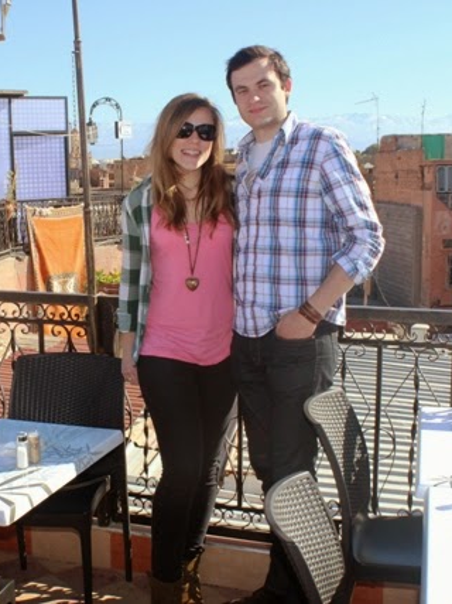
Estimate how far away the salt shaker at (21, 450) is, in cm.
261.5
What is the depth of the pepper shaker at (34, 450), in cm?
265.6
